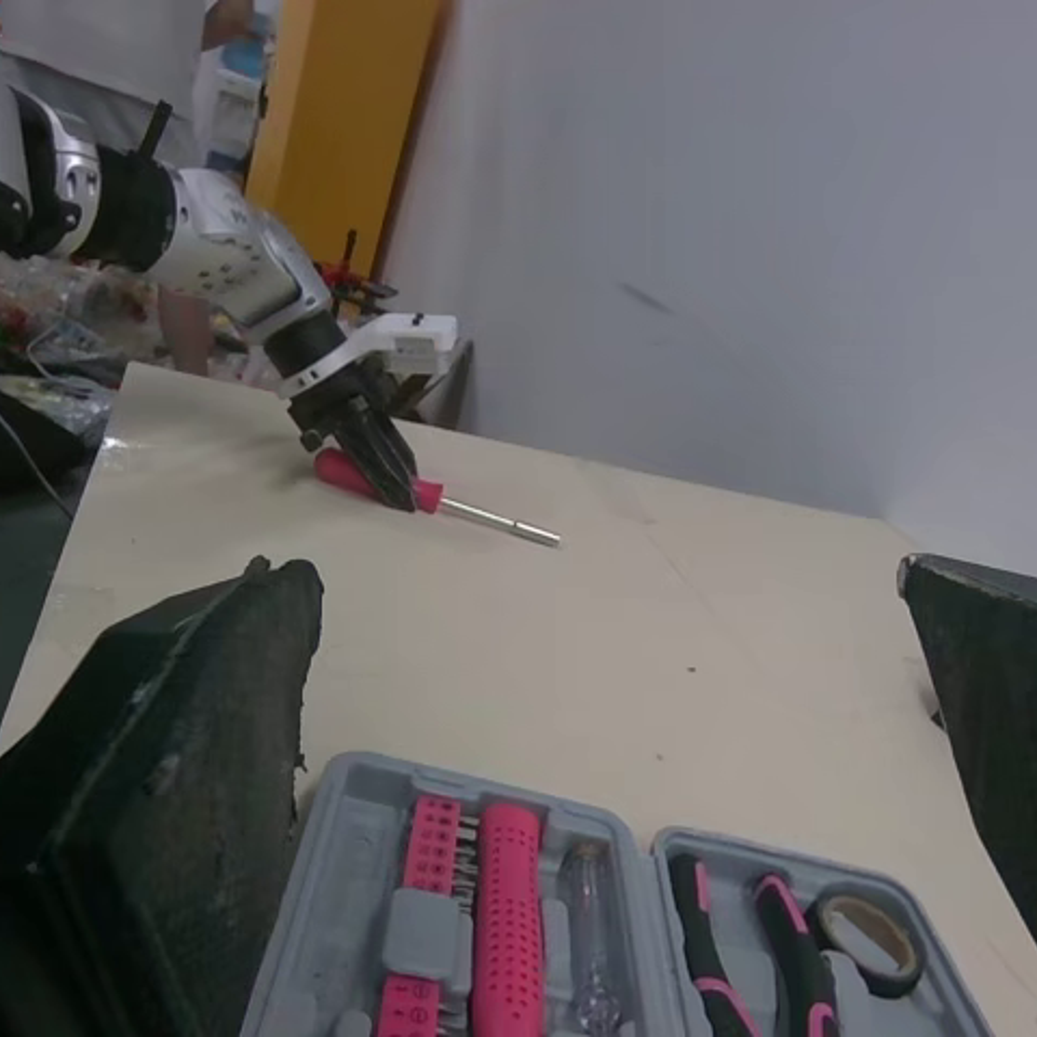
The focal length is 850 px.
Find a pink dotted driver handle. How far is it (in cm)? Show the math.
Position in the image: (508, 977)
Endpoints: (476, 920), (539, 920)
Size in pixels = 539 - 476 = 63 px
Actual size ~ 2.0 cm
Distance from the camera = focal length * actual size / size in pixels = 850 * 2.0 / 63 = 27.0 cm
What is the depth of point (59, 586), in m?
0.365
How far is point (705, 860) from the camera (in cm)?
33.2
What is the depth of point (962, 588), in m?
0.087
